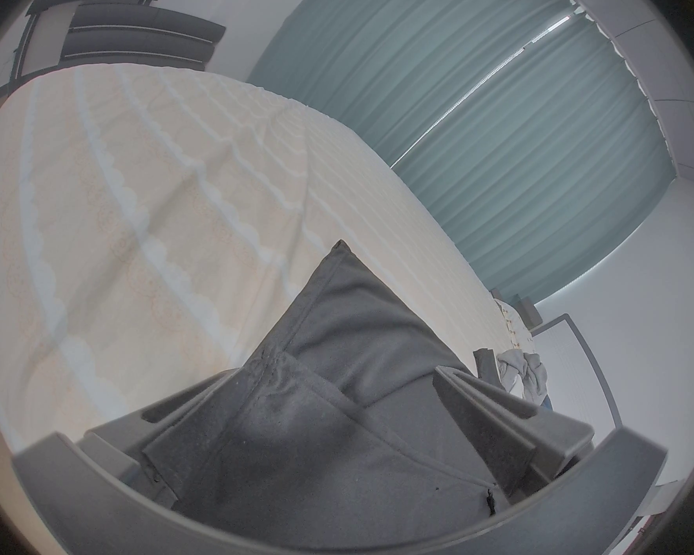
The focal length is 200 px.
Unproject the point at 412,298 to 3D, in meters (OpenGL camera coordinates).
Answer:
(0.107, -0.035, -0.324)

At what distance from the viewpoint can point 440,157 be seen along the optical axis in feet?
4.101

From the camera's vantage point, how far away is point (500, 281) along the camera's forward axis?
5.012ft

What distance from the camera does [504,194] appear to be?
119.6 cm

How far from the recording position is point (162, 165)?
5.09 inches

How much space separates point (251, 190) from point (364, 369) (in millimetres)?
212

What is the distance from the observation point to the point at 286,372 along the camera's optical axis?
0.124 metres

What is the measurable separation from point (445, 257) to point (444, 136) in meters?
1.084

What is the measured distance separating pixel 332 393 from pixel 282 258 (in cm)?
12.1

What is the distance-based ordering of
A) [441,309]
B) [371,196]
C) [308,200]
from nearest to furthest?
1. [308,200]
2. [441,309]
3. [371,196]

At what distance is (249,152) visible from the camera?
231mm

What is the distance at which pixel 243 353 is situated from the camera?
4.61 inches

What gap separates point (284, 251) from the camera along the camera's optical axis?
186 millimetres

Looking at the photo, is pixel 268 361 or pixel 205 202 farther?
pixel 205 202

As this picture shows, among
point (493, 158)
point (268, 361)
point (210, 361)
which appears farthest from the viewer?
point (493, 158)

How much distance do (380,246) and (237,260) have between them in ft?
0.801

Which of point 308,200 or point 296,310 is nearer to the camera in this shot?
point 296,310

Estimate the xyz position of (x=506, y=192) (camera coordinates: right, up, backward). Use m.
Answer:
(1.165, 0.608, -1.181)

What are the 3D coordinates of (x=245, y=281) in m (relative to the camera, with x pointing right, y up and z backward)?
(-0.078, -0.003, -0.146)

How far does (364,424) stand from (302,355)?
69mm

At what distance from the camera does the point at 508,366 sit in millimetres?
512

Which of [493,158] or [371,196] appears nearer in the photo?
[371,196]

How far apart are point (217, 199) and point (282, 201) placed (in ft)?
0.260
